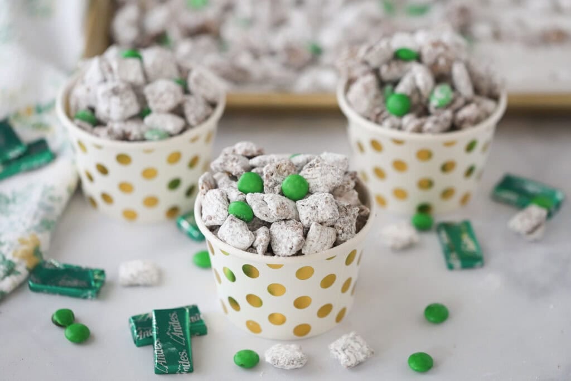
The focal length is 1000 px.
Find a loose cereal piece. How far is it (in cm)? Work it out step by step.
Position in the image: (271, 207)
Edge pixels: (246, 200), (296, 213)
Span in pixels = √((296 − 246)² + (213 − 200)²) = 52 px
True span ≈ 2.6 cm
Distance from the camera = focal length × true span / span in pixels = 1000 × 2.6 / 52 = 50.0 cm
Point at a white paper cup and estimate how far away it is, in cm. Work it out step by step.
Position in the image: (286, 285)
Edge pixels: (216, 287), (355, 281)
Span in pixels = √((355 − 216)² + (287 − 281)²) = 139 px
True span ≈ 7.2 cm
Distance from the camera = focal length × true span / span in pixels = 1000 × 7.2 / 139 = 51.8 cm
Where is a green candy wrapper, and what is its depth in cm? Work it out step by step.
Position in the image: (66, 280)
Edge pixels: (29, 276), (103, 283)
Span in pixels = √((103 − 29)² + (283 − 276)²) = 74 px
True span ≈ 4.2 cm
Distance from the camera = focal length × true span / span in pixels = 1000 × 4.2 / 74 = 56.8 cm
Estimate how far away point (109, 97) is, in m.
0.581
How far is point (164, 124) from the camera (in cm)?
58.2
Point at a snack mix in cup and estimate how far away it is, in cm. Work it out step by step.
Position in the image: (284, 237)
Edge pixels: (253, 143), (304, 335)
Span in pixels = √((304 − 253)² + (335 − 143)²) = 199 px
True span ≈ 10.2 cm
Distance from the camera = focal length × true span / span in pixels = 1000 × 10.2 / 199 = 51.3 cm
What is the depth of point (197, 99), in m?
0.602
